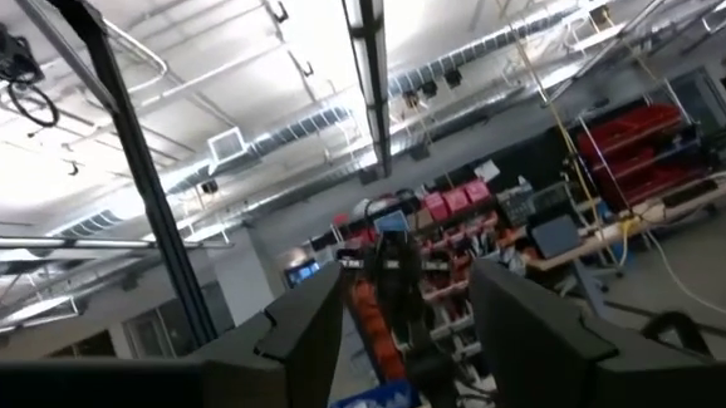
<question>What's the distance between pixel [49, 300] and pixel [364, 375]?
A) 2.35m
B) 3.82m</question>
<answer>B)</answer>
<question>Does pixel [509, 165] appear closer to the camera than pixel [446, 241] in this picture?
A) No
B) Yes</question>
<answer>A)</answer>
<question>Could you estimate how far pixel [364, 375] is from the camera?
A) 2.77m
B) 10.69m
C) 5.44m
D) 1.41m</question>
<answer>A)</answer>
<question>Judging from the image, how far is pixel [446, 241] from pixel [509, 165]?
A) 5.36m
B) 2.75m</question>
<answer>B)</answer>
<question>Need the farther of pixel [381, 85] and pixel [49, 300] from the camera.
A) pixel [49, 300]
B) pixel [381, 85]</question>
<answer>A)</answer>
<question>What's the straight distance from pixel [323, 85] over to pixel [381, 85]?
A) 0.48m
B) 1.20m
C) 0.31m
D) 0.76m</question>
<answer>D)</answer>
